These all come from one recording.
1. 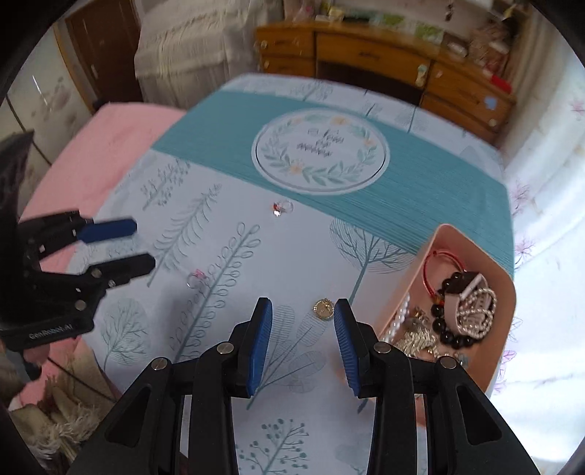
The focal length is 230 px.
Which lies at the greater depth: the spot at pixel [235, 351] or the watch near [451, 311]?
That would be the watch near [451, 311].

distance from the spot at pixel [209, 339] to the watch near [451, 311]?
About 23.4 centimeters.

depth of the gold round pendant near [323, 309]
Close to 20.2 centimeters.

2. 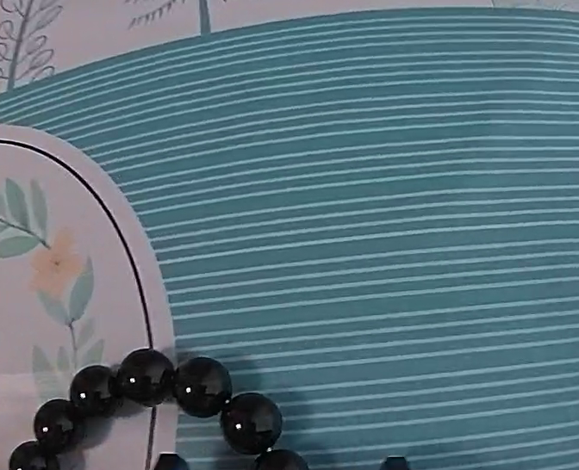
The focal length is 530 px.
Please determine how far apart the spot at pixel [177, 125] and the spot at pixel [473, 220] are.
9.2 centimeters or so.

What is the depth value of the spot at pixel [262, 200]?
It's about 14.7 centimeters away.

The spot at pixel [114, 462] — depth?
12.7 centimeters from the camera.

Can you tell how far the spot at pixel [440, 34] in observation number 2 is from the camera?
About 16.1 centimeters.

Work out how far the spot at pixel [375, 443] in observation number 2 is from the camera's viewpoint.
About 12.1 centimeters from the camera.

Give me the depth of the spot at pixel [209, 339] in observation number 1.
Around 19.5 centimeters.

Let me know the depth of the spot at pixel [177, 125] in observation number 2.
It's roughly 16.0 centimeters from the lens.

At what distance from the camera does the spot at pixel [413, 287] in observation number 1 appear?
The camera is 19.8 centimeters from the spot at pixel [413, 287] in observation number 1.

